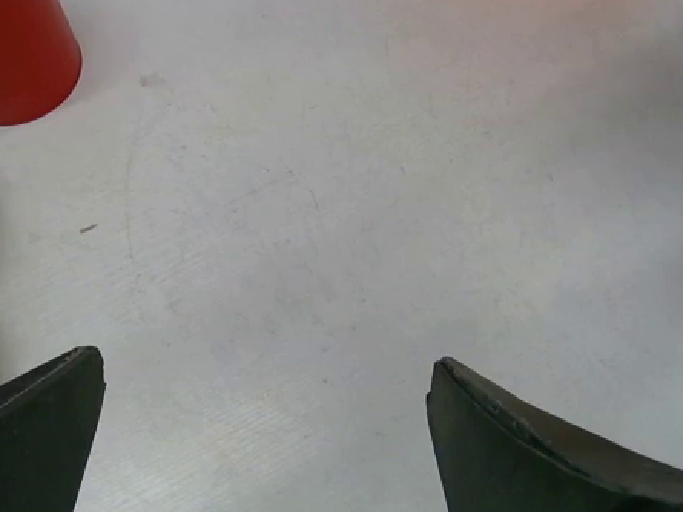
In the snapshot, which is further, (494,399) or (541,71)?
(541,71)

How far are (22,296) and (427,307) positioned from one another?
0.267 metres

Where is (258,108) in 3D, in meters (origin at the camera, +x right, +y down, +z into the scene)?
(-0.062, -0.110, 0.454)

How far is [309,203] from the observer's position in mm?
425

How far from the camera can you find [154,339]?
14.78 inches

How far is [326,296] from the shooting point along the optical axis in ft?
1.307

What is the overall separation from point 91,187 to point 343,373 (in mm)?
219

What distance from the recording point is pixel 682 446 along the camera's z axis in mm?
379

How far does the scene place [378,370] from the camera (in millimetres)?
381

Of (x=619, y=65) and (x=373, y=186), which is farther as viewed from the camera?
(x=619, y=65)

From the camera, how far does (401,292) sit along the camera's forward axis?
1.325 feet

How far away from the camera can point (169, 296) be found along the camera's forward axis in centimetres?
38.9

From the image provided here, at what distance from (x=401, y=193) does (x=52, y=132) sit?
0.846 feet

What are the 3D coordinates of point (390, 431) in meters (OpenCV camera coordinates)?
(0.030, 0.107, 0.366)

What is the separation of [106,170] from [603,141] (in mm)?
363

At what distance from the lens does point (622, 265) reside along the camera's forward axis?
0.426 metres

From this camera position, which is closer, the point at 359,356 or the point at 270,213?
the point at 359,356

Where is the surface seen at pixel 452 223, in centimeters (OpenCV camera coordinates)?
(7.5, -2.2, 42.8)

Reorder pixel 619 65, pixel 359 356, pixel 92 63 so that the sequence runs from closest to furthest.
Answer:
pixel 359 356 → pixel 92 63 → pixel 619 65

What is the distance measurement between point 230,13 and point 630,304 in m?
0.367

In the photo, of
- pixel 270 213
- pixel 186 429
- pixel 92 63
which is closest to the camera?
pixel 186 429

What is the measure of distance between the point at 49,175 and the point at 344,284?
0.224 metres

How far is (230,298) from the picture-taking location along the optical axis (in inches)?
15.43
